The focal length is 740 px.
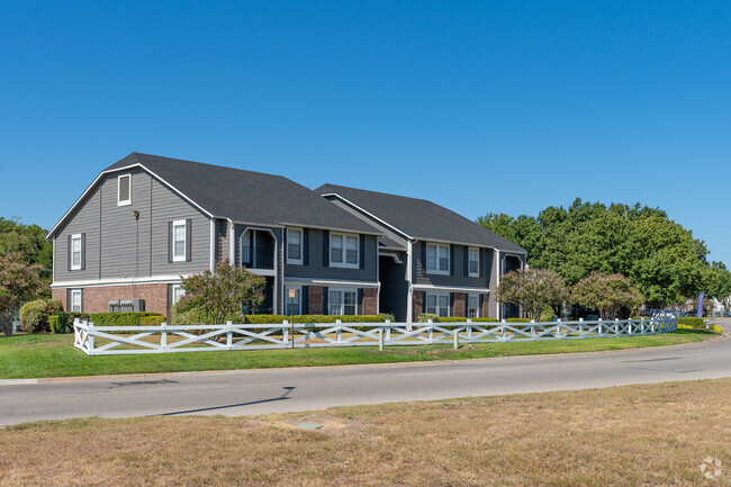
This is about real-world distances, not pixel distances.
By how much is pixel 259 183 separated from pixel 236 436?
33.8 metres

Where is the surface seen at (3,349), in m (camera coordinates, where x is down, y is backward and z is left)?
(3.79, -26.34, 12.95)

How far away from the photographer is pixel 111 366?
21844 millimetres

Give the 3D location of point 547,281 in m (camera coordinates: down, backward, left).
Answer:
(2.29, -44.12, -10.90)

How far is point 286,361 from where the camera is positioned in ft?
80.1

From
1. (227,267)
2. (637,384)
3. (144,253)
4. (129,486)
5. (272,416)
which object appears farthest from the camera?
(144,253)

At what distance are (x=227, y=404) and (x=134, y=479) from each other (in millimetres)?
7058

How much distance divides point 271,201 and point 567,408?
2920 centimetres

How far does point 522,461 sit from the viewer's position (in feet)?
26.8

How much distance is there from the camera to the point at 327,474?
7625 millimetres

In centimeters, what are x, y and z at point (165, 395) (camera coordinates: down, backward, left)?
(327, -1586, 430)

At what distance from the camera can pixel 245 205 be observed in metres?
37.6

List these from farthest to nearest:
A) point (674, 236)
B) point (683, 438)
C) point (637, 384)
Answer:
point (674, 236), point (637, 384), point (683, 438)

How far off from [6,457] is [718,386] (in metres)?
14.4

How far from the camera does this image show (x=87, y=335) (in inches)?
992

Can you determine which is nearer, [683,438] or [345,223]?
[683,438]

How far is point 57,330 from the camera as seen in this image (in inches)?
1444

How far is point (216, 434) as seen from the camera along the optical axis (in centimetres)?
957

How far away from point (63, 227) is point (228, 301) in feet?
60.6

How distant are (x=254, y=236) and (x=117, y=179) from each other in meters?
9.18

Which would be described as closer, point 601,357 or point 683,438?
point 683,438

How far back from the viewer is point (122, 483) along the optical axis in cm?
718

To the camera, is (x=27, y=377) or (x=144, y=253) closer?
(x=27, y=377)
